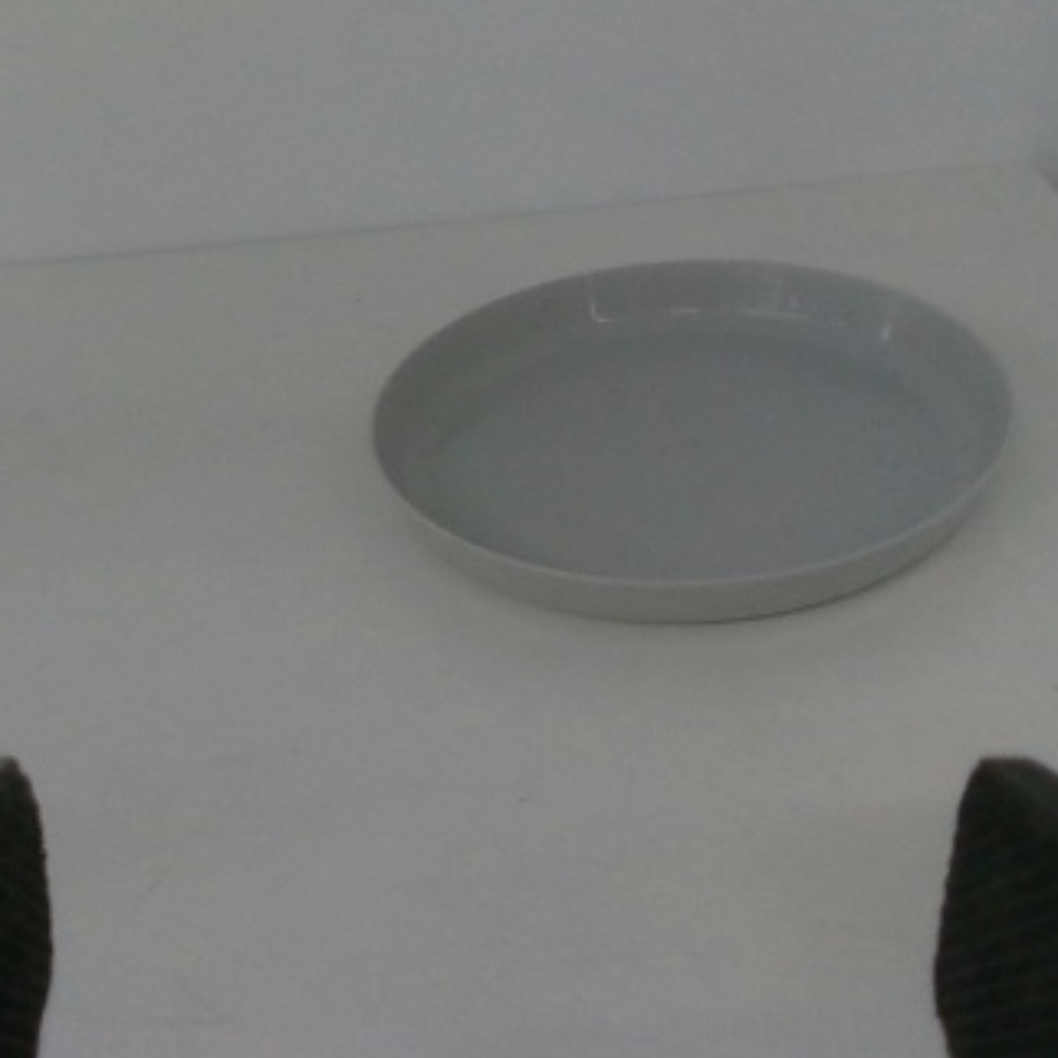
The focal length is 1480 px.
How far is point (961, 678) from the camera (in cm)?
36.0
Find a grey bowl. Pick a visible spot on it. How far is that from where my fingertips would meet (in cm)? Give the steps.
Where the fingertips would meet: at (497, 869), depth ≈ 11.9 cm
Grey bowl: at (688, 441), depth ≈ 45.2 cm
Forward = object depth - fingertip depth = 45.2 - 11.9 = 33.3 cm
Right of the fingertips ≈ 7.6 cm
Down from the fingertips ≈ -4.1 cm
Total distance = √(forward² + right² + down²) = √(33.3² + 7.6² + (-4.1)²) = 34.4 cm
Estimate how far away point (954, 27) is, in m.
0.577
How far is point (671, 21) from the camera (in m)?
0.578
